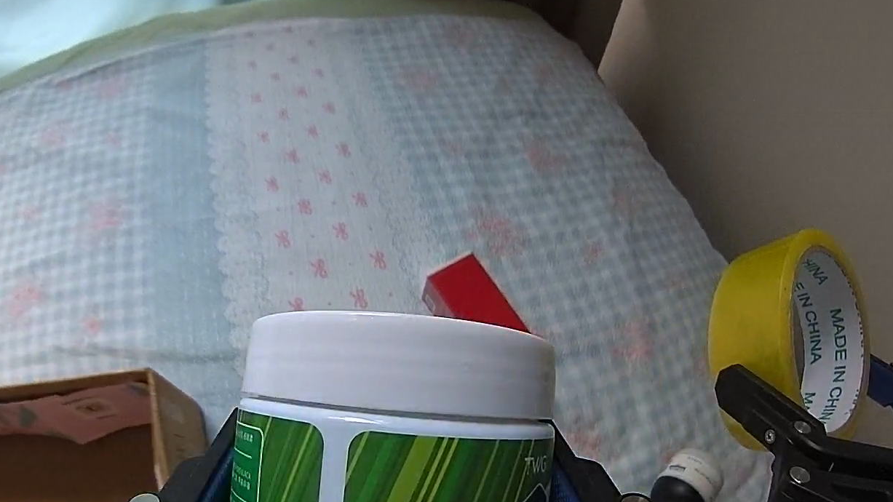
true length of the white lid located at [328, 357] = 58 mm
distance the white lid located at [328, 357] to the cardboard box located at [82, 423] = 264 mm
